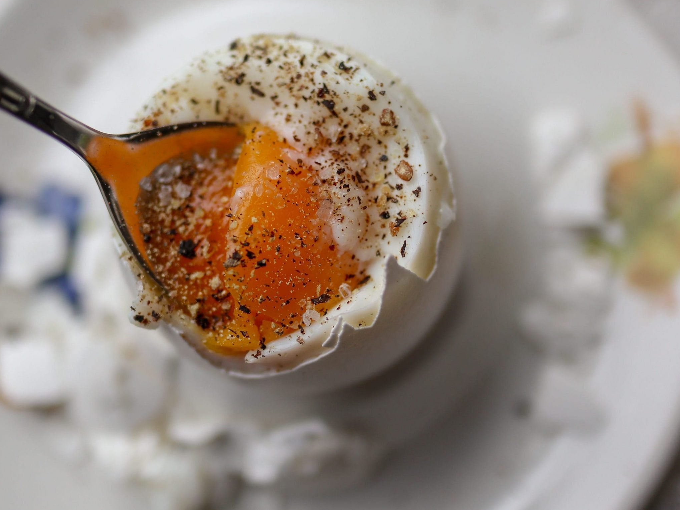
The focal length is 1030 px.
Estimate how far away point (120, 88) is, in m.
0.169
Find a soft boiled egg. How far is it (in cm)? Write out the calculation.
Pixel: (298, 215)
Edge pixels: (280, 38), (316, 389)
Span in the image = √((316 - 280)² + (389 - 38)²) = 353 px
Physical span ≈ 4.5 cm
Distance from the camera = focal length × physical span / span in the image = 1030 × 4.5 / 353 = 13.1 cm
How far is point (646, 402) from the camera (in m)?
0.149
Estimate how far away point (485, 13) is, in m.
0.162
